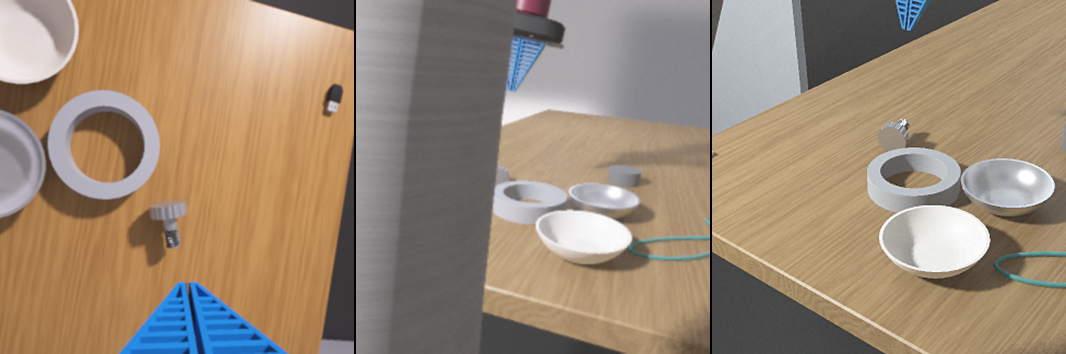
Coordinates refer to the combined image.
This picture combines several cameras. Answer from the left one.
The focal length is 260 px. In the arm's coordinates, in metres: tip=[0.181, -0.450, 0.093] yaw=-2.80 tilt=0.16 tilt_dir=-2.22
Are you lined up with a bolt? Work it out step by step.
Bolt: at (170, 219)
Spot straight below the gripper: (157, 227)
Offset right in the picture ≈ 0.010 m
Offset up in the picture ≈ 0.012 m
Picture right, in the arm's axes = (cos(yaw), sin(yaw)) = (cos(-2.80), sin(-2.80)) = (-0.942, -0.335)
Picture up, in the arm's axes = (-sin(yaw), cos(yaw)) = (0.335, -0.942)
Move = offset right * picture right + offset up * picture up = 0.010 * (-0.942, -0.335) + 0.012 * (0.335, -0.942) = (-0.005, -0.015) m
New position = tip + move = (0.181, -0.450) + (-0.005, -0.015) = (0.176, -0.465) m
Distance to move = sqrt((-0.005)^2 + (-0.015)^2) = 0.016 m
Lined up (within 0.02 m)? 0.016 < 0.02, so yes
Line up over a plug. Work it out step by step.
Plug: at (334, 98)
Spot straight below the gripper: (157, 227)
Offset right in the picture ≈ 0.213 m
Offset up in the picture ≈ 0.147 m
Picture right, in the arm's axes = (cos(yaw), sin(yaw)) = (cos(-2.80), sin(-2.80)) = (-0.942, -0.335)
Picture up, in the arm's axes = (-sin(yaw), cos(yaw)) = (0.335, -0.942)
Move = offset right * picture right + offset up * picture up = 0.213 * (-0.942, -0.335) + 0.147 * (0.335, -0.942) = (-0.151, -0.210) m
New position = tip + move = (0.181, -0.450) + (-0.151, -0.210) = (0.030, -0.660) m
Distance to move = sqrt((-0.151)^2 + (-0.210)^2) = 0.259 m
Already lined up (within 0.02 m)? 0.259 >= 0.02, so no
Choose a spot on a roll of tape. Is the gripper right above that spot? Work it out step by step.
Roll of tape: at (70, 124)
Spot straight below the gripper: (157, 227)
Offset right in the picture ≈ -0.085 m
Offset up in the picture ≈ 0.108 m
Picture right, in the arm's axes = (cos(yaw), sin(yaw)) = (cos(-2.80), sin(-2.80)) = (-0.942, -0.335)
Picture up, in the arm's axes = (-sin(yaw), cos(yaw)) = (0.335, -0.942)
Move = offset right * picture right + offset up * picture up = -0.085 * (-0.942, -0.335) + 0.108 * (0.335, -0.942) = (0.116, -0.073) m
New position = tip + move = (0.181, -0.450) + (0.116, -0.073) = (0.297, -0.523) m
Distance to move = sqrt(0.116^2 + (-0.073)^2) = 0.137 m
Lined up (within 0.02 m)? 0.137 >= 0.02, so no
